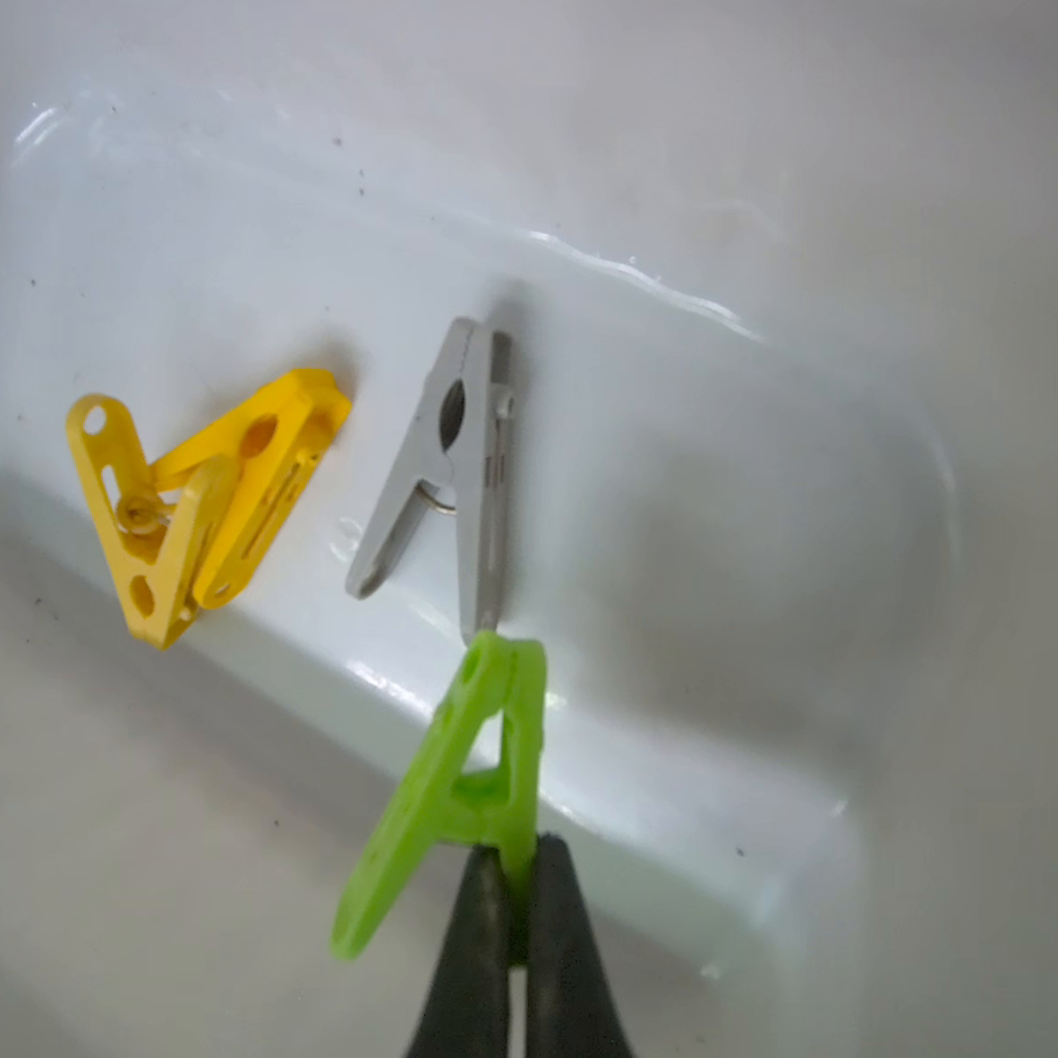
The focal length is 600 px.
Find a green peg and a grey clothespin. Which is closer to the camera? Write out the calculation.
Green peg: at (457, 807), depth: about 8.2 cm
Grey clothespin: at (457, 434), depth: about 10.5 cm
Comparison: 8.2 < 10.5
Closer to the camera: green peg
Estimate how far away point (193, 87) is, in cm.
11.9
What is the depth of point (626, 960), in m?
0.123
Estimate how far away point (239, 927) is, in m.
0.124
